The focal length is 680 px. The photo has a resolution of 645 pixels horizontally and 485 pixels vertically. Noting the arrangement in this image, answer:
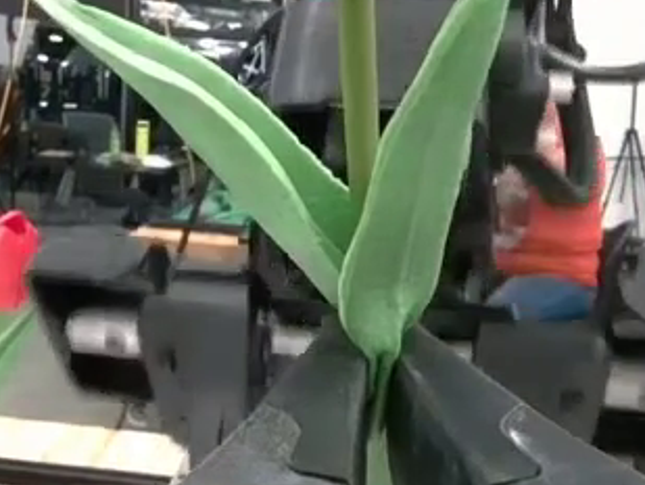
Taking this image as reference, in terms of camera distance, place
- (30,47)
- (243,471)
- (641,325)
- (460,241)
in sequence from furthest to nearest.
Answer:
(30,47) > (460,241) > (641,325) > (243,471)

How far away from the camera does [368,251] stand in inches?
3.76

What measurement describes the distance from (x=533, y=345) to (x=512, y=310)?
0.013 m

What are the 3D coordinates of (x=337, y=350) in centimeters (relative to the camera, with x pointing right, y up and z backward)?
(0.2, -1.5, -9.2)

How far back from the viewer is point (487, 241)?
179 millimetres

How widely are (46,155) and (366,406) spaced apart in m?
4.731

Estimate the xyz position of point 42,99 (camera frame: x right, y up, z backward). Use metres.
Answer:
(-1.847, 0.944, -4.407)

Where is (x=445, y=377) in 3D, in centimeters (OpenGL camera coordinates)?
(1.5, -1.6, -8.3)

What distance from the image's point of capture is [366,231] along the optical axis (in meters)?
0.095

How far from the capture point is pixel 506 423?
0.071 metres

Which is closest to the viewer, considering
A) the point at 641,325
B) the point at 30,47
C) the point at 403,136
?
the point at 403,136

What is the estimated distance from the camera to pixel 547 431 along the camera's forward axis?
0.226 ft

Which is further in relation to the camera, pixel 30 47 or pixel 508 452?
pixel 30 47

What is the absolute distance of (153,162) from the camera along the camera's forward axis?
4.470 metres

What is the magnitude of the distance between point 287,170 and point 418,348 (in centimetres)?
3.2

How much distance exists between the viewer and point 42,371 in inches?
115.82

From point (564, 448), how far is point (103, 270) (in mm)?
137

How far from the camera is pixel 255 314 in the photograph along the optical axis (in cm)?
16.7

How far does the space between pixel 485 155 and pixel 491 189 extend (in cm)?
1.3

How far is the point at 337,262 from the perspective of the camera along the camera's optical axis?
9.8cm

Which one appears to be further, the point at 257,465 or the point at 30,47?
the point at 30,47

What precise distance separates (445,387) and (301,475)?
25mm
